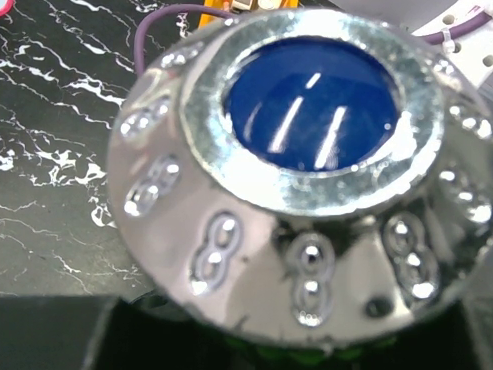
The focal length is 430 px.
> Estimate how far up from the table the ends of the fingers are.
Roughly 34.0 cm
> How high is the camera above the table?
Roughly 47.0 cm
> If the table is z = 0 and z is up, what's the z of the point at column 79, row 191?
Roughly 0.0 cm
